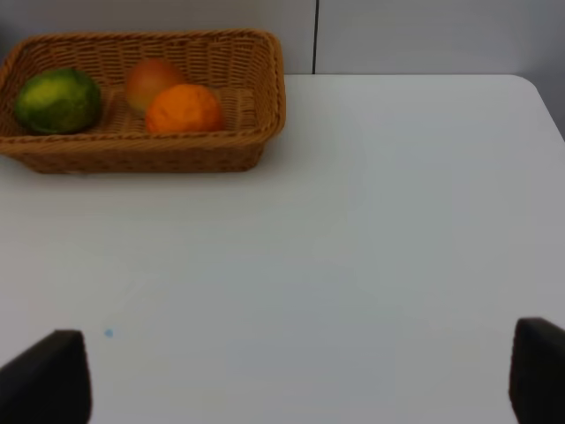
What's the approach distance from the fingertips to the orange at pixel (185, 108)? Give it in millimeters.
398
How far to the side of the end effector does the orange at pixel (185, 108) lie? Give it in millimeters. Positive means right.
-93
